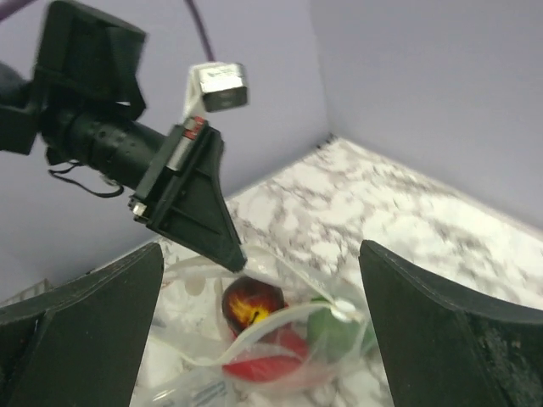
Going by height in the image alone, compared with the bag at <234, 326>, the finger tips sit higher.
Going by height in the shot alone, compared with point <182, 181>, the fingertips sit lower.
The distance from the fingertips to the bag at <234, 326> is 26 cm.
